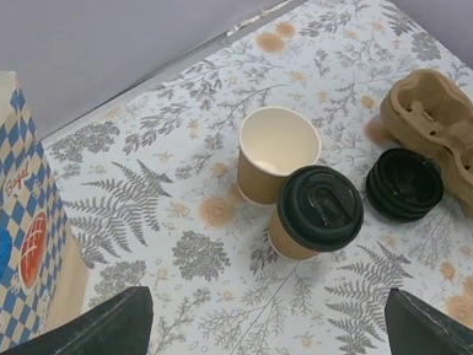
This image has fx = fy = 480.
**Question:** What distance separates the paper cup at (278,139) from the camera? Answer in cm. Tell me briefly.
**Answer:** 51.5 cm or so.

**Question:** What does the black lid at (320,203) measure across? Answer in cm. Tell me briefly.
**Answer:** Best guess: 8.5 cm.

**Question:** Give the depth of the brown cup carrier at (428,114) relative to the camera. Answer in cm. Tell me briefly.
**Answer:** Approximately 65.6 cm.

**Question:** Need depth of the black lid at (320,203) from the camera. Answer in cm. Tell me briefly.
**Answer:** The depth is 46.2 cm.

